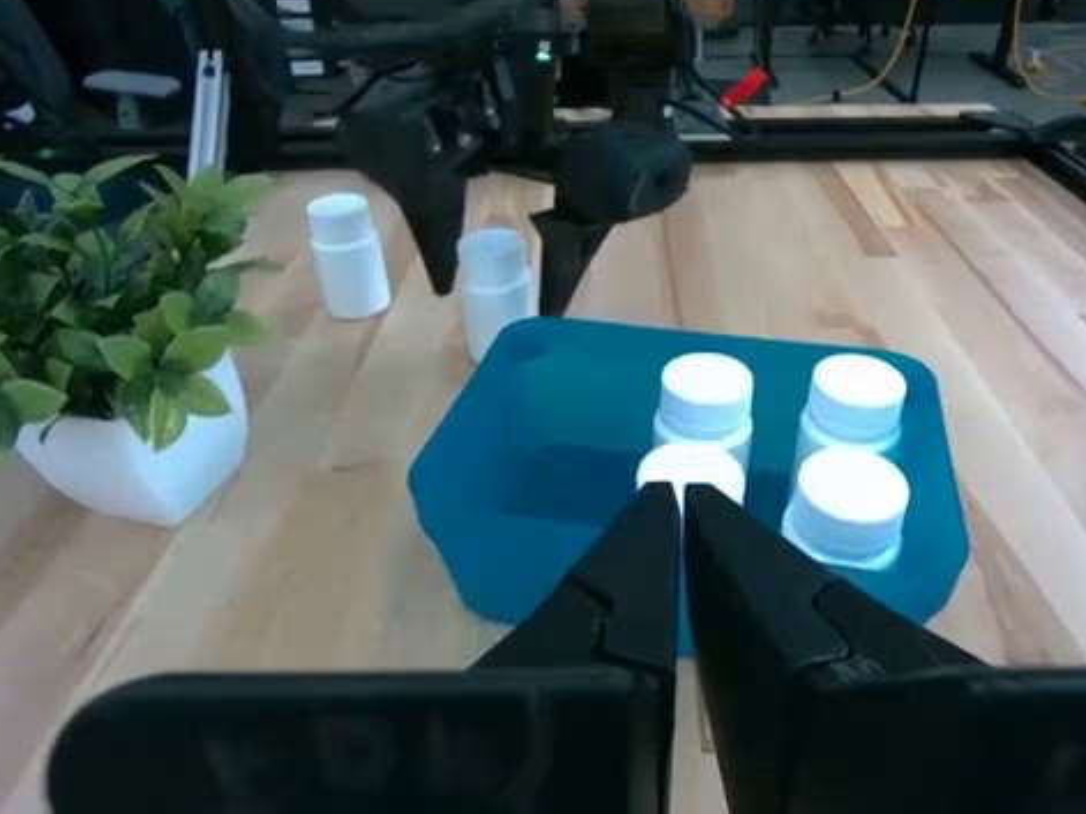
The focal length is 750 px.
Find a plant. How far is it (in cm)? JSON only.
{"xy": [81, 321], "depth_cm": 27.2}
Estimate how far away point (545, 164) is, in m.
0.367
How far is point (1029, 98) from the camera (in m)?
3.505
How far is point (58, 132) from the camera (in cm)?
71.8
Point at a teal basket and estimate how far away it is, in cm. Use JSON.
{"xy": [522, 478], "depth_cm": 35.1}
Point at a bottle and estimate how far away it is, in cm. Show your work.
Pixel: (342, 229)
Endpoints: (335, 195), (360, 317)
Span in pixels = √((360 - 335)² + (317 - 195)²) = 125 px
Physical span ≈ 7.5 cm
Distance from the camera = focal length × physical span / span in pixels = 750 × 7.5 / 125 = 45.0 cm
